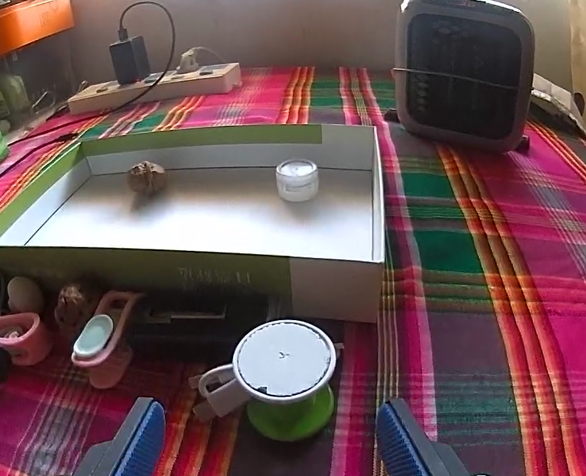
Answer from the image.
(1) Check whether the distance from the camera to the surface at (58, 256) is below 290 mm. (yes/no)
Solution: yes
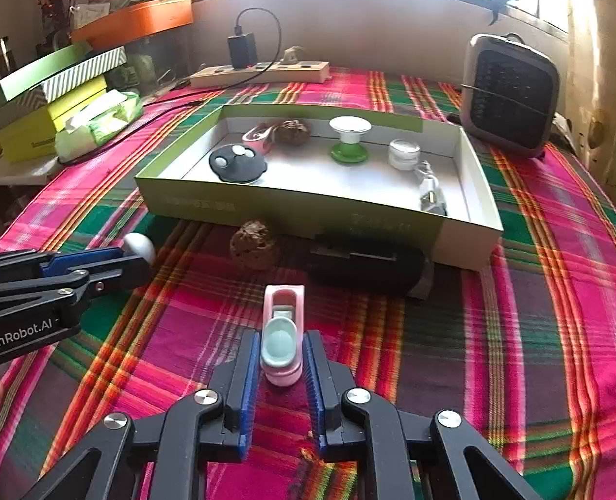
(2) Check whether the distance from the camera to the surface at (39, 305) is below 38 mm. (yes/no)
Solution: no
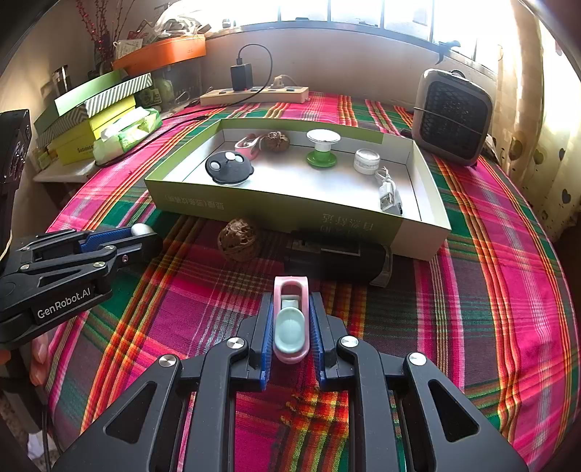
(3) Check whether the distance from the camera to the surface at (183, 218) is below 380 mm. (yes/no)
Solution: yes
